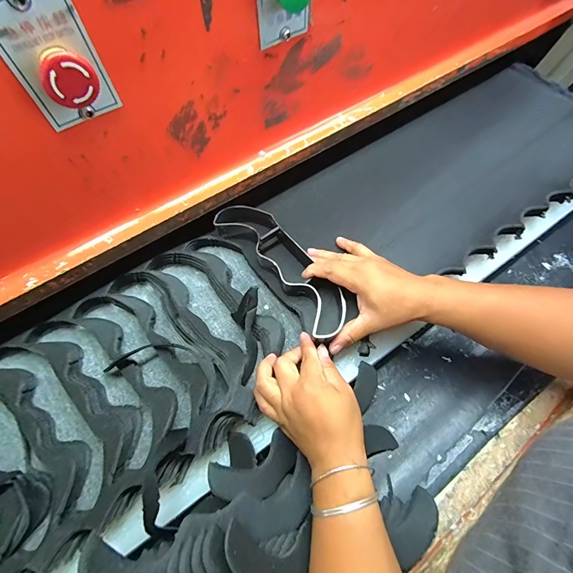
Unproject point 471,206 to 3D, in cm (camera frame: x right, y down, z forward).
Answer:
(27.8, -12.0, 48.3)

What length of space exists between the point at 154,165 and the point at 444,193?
1.369ft

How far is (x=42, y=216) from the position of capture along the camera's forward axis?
1.083 feet

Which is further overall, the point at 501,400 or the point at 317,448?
the point at 501,400

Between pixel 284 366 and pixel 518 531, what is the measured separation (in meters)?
0.218

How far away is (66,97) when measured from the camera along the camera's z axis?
0.241 meters

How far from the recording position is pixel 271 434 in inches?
14.23

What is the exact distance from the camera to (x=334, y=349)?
0.374 meters

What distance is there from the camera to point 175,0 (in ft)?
0.849

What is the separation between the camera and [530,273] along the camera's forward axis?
495 millimetres

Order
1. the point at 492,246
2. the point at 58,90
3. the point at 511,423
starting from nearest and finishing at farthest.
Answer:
the point at 58,90, the point at 511,423, the point at 492,246

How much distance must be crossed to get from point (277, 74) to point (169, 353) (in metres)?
0.345

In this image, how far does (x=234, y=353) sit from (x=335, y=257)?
17.6cm

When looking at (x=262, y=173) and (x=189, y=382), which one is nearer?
(x=189, y=382)

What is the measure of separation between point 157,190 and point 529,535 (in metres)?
0.437

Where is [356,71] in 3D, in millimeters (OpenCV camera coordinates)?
(95, -292, 437)

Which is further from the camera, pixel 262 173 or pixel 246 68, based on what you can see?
pixel 262 173

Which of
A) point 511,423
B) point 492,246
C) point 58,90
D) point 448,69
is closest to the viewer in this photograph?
point 58,90

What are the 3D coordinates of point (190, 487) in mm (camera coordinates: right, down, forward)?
(-102, 214, 342)

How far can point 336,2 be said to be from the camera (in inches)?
13.57

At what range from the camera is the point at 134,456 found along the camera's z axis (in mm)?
352

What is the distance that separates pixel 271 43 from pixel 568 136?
52.9 cm

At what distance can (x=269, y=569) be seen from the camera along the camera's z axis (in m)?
0.273
